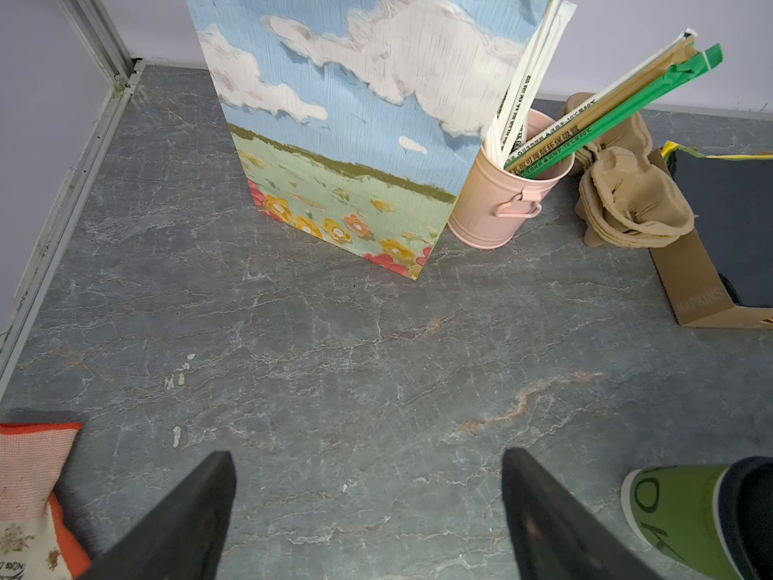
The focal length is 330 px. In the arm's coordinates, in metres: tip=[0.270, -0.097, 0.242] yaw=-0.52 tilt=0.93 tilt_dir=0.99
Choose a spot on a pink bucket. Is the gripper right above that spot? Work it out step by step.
Pink bucket: pixel (499, 198)
Spot straight below the gripper: (337, 463)
Gap right in the image ≈ 0.154 m
Gap up in the image ≈ 0.221 m
Image right, in the arm's axes = (cos(yaw), sin(yaw)) = (cos(-0.52), sin(-0.52)) = (0.868, -0.497)
Image up, in the arm's axes = (-sin(yaw), cos(yaw)) = (0.497, 0.868)
Move = gap right × image right + gap up × image up = 0.154 × (0.868, -0.497) + 0.221 × (0.497, 0.868) = (0.244, 0.115) m
Goal = tip + move = (0.270, -0.097) + (0.244, 0.115) = (0.514, 0.018) m
Distance to move = √(0.244² + 0.115²) = 0.270 m
Lined up (within 0.02 m)? 0.270 ≥ 0.02, so no
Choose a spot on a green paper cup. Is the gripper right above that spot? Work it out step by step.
Green paper cup: pixel (728, 518)
Spot straight below the gripper: (337, 463)
Gap right in the image ≈ 0.251 m
Gap up in the image ≈ -0.032 m
Image right, in the arm's axes = (cos(yaw), sin(yaw)) = (cos(-0.52), sin(-0.52)) = (0.868, -0.497)
Image up, in the arm's axes = (-sin(yaw), cos(yaw)) = (0.497, 0.868)
Move = gap right × image right + gap up × image up = 0.251 × (0.868, -0.497) + (-0.032) × (0.497, 0.868) = (0.202, -0.153) m
Goal = tip + move = (0.270, -0.097) + (0.202, -0.153) = (0.472, -0.250) m
Distance to move = √(0.202² + (-0.153)²) = 0.253 m
Lined up (within 0.02 m)? 0.253 ≥ 0.02, so no
